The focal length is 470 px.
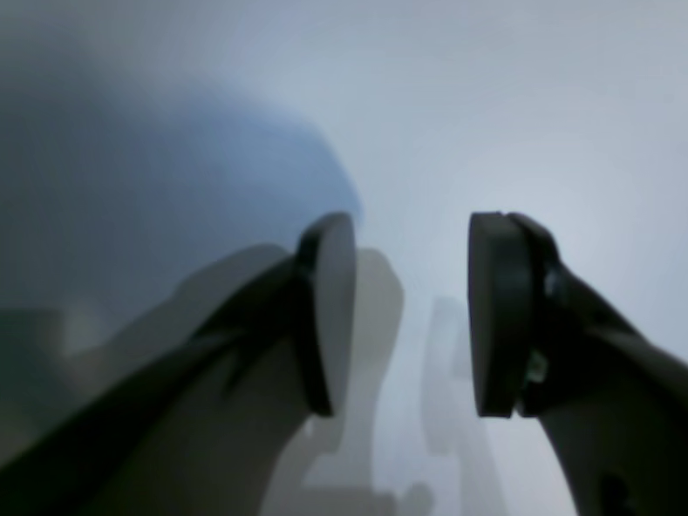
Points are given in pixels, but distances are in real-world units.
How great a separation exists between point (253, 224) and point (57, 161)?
0.195 ft

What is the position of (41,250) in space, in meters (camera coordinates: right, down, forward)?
(-0.090, -0.002, 0.160)

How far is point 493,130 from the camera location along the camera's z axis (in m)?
0.172

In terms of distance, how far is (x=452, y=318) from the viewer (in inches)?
6.43

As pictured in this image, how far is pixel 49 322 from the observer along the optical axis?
6.21 inches

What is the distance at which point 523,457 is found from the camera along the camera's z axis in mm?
158

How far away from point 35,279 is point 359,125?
0.365 ft

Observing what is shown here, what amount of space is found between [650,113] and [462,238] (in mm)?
96

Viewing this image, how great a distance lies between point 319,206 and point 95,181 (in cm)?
6.8

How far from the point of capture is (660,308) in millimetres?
166

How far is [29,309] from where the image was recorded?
158 mm

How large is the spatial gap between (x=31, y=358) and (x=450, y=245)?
135 millimetres

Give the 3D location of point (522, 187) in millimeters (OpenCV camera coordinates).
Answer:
(67, -26, 170)

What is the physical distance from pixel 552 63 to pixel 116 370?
18.6 centimetres

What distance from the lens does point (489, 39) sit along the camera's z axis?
17.5cm

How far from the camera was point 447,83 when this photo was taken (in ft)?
0.563

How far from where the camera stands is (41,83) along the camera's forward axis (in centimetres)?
16.0

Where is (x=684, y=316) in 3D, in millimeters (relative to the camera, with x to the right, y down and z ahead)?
(133, 23, 165)
